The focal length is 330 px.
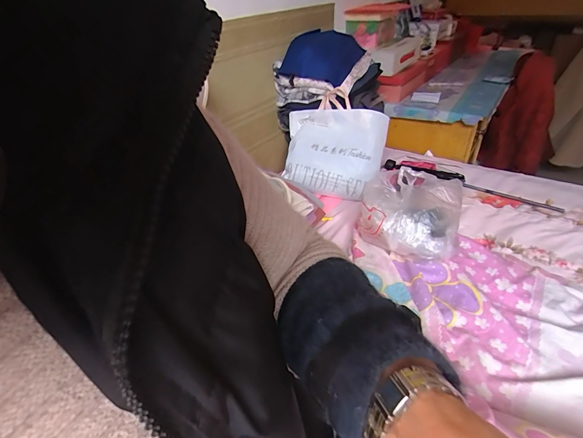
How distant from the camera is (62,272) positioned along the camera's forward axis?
94 millimetres

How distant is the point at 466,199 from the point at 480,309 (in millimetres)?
462

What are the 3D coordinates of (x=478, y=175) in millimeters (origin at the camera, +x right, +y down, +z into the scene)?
(626, -144, 1092)

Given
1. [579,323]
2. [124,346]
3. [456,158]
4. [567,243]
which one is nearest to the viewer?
[124,346]

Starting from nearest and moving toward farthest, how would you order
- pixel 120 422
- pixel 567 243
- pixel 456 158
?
pixel 120 422 → pixel 567 243 → pixel 456 158

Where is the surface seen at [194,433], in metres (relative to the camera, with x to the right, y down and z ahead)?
(-0.032, 0.070, 0.106)

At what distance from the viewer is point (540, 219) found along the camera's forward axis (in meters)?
0.903

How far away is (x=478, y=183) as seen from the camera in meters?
1.048

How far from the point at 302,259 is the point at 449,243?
0.546 metres

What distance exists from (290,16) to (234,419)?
1185 millimetres

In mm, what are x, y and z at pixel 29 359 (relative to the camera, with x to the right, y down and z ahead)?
(-86, 46, 107)

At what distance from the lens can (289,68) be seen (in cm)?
104.5

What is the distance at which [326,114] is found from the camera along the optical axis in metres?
1.027

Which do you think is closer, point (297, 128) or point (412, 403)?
point (412, 403)

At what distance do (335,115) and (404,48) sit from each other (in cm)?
64.5

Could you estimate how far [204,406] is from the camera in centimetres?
11.2

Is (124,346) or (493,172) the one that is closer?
(124,346)

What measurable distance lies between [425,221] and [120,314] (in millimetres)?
698

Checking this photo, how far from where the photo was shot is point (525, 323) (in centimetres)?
59.7

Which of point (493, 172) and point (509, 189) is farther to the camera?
point (493, 172)

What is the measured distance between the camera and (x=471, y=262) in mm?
753

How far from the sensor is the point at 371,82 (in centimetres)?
120.4

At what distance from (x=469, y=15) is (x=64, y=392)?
263.8cm
